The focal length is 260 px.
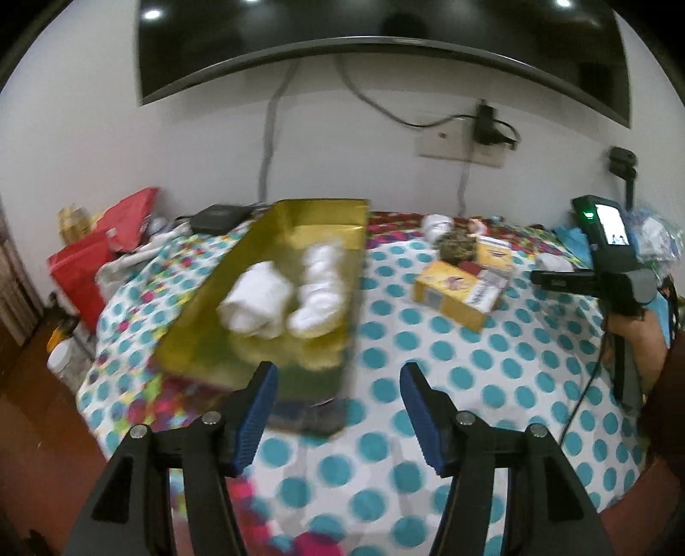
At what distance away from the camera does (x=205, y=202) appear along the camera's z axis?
0.52m

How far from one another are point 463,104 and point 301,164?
0.32 m

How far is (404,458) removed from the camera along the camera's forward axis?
158 millimetres

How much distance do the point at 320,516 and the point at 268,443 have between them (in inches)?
2.67

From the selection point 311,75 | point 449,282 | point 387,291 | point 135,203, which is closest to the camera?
point 449,282

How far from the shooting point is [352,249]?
369mm

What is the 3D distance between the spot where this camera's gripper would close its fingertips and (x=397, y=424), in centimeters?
9.1

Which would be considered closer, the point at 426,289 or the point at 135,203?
the point at 426,289

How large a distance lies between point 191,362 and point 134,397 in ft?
0.26

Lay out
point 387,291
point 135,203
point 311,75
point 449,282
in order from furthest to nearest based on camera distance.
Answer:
1. point 135,203
2. point 311,75
3. point 387,291
4. point 449,282

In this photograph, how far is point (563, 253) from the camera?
361 millimetres

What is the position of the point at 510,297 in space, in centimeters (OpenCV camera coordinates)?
(21.5, 0.3, 27.9)

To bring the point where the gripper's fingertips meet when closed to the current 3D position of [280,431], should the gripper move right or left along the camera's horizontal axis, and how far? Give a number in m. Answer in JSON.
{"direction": "left", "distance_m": 0.044}

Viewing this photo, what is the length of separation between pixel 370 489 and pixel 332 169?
0.48 meters

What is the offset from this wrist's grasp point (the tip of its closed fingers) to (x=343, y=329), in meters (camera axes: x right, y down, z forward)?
(0.006, -0.002, 0.123)

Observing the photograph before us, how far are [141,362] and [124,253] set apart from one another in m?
0.35

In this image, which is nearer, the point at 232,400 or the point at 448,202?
the point at 232,400

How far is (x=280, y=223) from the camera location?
420 mm

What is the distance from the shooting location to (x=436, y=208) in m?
0.47

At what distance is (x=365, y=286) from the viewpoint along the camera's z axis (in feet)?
1.02

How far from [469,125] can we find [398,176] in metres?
0.17

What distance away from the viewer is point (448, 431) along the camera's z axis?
68 mm

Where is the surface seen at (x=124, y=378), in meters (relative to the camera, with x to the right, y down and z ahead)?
(-0.232, 0.090, 0.205)

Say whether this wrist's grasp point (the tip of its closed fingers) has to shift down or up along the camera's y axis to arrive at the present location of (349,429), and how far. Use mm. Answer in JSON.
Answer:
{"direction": "down", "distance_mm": 65}

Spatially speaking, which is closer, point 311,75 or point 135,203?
point 311,75

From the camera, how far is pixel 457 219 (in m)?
0.46

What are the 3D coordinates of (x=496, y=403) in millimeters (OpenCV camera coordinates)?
(134, 91, 180)
